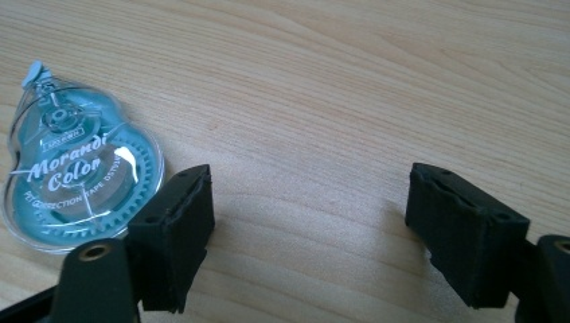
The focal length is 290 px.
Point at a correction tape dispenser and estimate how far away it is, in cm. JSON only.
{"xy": [84, 181], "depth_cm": 9.7}
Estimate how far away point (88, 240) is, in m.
0.10
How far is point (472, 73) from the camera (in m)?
0.14
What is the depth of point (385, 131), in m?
0.13
